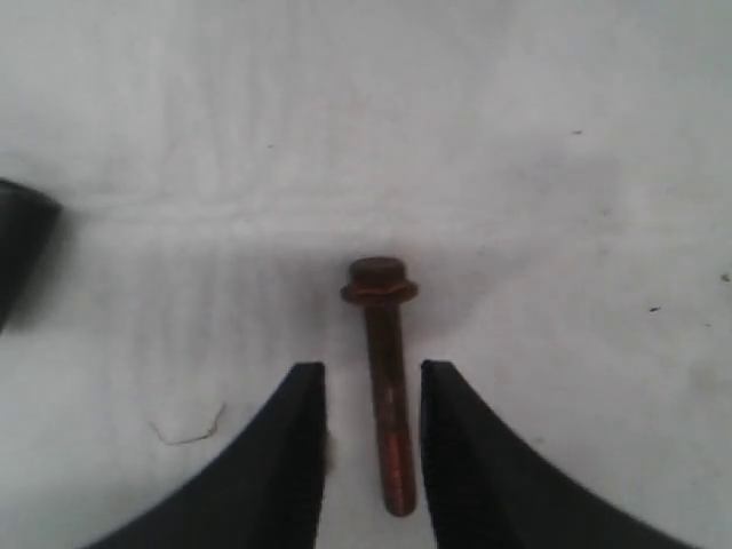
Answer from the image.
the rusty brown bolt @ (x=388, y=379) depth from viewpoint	15.0 centimeters
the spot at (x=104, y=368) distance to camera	14.2 centimeters
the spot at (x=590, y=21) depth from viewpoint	16.5 centimeters
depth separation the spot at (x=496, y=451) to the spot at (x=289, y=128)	6.6 centimeters
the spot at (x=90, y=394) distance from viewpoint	14.2 centimeters
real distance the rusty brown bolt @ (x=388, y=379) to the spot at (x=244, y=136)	7.4 centimeters
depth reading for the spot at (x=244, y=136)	14.5 centimeters
